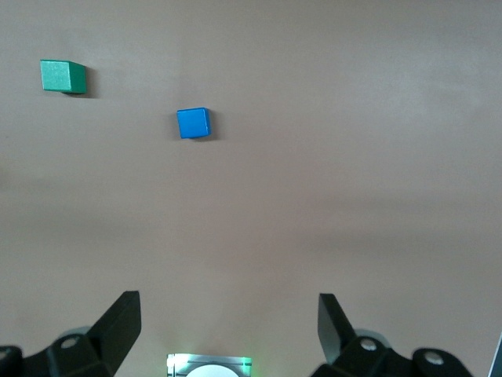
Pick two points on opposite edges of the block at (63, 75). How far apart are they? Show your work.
True span ≈ 5.1 cm
Edges: (63, 60), (63, 92)
Span in pixels = 92 − 60 = 32 px
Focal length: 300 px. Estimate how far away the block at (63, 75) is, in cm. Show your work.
Depth = focal length × true span ÷ span in pixels = 300 × 5.1 ÷ 32 = 47.8 cm
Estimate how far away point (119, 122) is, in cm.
57.5
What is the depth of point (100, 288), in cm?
65.4
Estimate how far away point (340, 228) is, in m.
0.631
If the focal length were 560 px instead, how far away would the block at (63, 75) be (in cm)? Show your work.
Depth = focal length × true span ÷ span in pixels = 560 × 5.1 ÷ 32 = 89.2 cm
